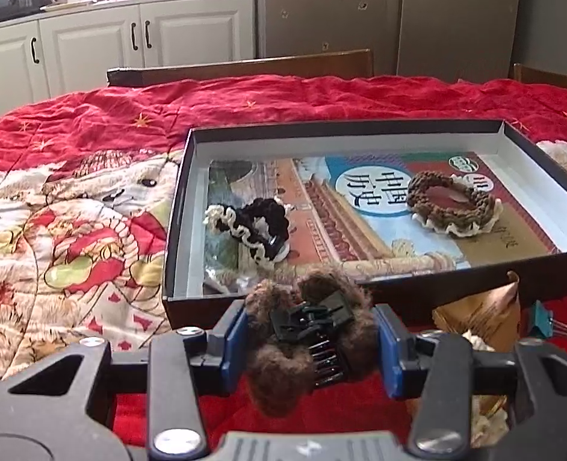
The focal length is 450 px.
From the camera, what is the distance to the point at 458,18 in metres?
1.336

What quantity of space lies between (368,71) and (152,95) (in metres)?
0.376

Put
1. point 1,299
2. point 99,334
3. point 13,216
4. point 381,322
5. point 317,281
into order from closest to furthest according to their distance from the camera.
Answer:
point 381,322
point 317,281
point 99,334
point 1,299
point 13,216

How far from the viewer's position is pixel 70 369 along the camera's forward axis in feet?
0.290

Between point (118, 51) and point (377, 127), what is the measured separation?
5.162 ft

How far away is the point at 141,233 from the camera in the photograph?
339 mm

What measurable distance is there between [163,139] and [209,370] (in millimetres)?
407

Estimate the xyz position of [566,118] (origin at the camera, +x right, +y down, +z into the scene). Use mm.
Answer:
(402, -156, 532)

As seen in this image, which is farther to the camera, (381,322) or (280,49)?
(280,49)

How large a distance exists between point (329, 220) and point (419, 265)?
8.0cm

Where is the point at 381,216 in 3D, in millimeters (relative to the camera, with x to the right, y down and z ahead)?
(77, -10, 344)

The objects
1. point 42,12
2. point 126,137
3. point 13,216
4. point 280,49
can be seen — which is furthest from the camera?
point 42,12

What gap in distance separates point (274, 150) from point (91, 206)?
17.6 cm

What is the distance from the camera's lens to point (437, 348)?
9.6cm

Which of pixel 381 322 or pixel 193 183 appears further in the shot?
pixel 193 183

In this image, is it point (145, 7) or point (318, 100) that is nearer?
point (318, 100)

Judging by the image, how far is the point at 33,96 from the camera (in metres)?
1.692

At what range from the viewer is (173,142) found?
470mm

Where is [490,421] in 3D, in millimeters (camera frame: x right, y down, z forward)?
(85, 82, 162)

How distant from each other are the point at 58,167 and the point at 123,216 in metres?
0.131

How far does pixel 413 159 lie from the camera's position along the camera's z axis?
41.6 centimetres

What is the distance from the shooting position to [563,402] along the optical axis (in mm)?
63

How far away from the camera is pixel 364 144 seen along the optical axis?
1.376 ft
